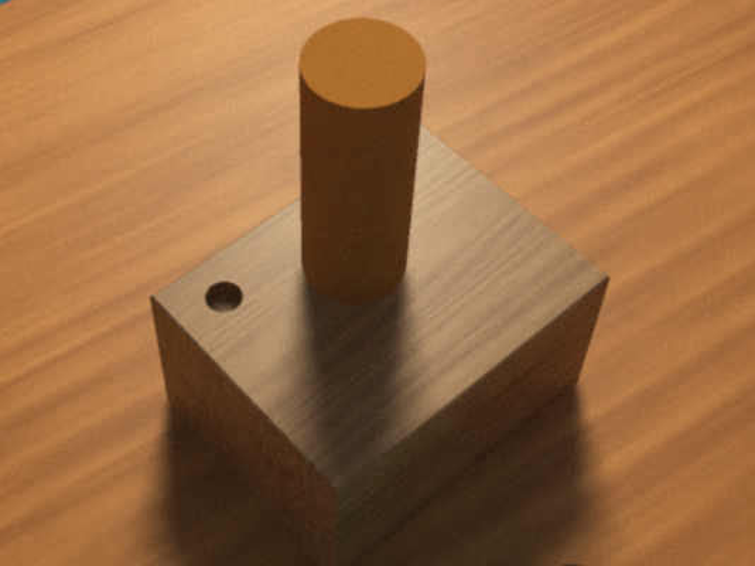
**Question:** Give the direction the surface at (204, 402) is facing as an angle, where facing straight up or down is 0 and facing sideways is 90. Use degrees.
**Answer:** ~90 degrees

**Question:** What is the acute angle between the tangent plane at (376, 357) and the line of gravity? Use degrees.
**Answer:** ~90 degrees

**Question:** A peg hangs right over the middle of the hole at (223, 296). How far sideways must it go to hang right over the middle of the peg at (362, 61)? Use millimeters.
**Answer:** ~30 mm

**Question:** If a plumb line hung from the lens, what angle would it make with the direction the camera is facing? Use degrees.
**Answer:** ~35 degrees

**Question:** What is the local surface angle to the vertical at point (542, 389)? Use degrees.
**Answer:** ~0 degrees

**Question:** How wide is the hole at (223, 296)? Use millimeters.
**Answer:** ~8 mm

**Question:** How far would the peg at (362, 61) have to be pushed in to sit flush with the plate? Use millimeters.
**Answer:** ~61 mm

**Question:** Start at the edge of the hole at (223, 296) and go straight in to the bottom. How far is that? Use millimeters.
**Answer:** ~4 mm

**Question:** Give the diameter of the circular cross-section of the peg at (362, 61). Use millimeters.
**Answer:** ~23 mm

